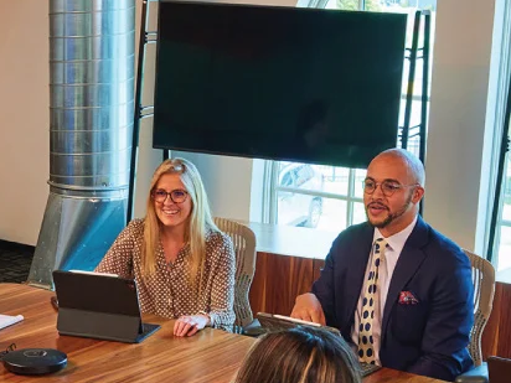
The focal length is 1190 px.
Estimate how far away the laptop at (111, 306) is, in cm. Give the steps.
Opposite edges: (57, 313), (158, 325)
Actual size ≈ 32.9 cm
Size in pixels = √((158 - 57)² + (325 - 313)²) = 102 px
Distance = focal length · actual size / size in pixels = 1190 · 32.9 / 102 = 383.8 cm
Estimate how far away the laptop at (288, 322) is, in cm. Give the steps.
Opposite edges: (256, 314), (380, 366)
Actual size ≈ 38.7 cm
Size in pixels = √((380 - 256)² + (366 - 314)²) = 134 px
Distance = focal length · actual size / size in pixels = 1190 · 38.7 / 134 = 343.7 cm
